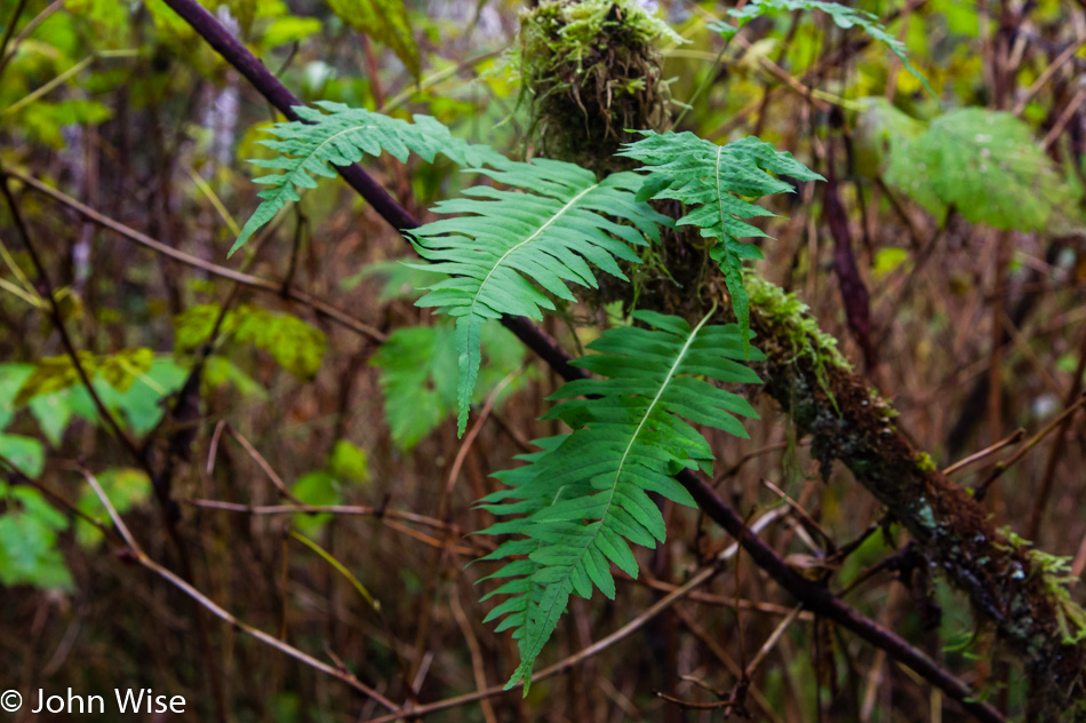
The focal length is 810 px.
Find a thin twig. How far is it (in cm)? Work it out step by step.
Location: (201, 263)
Endpoints: (9, 174), (383, 339)
Apparent size = sqrt((383 - 9)**2 + (339 - 174)**2) = 409 px
True size ~ 31.7 cm
Depth = focal length * true size / apparent size = 810 * 31.7 / 409 = 62.8 cm
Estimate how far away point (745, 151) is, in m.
0.341
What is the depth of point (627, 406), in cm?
35.8
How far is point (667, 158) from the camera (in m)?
0.333
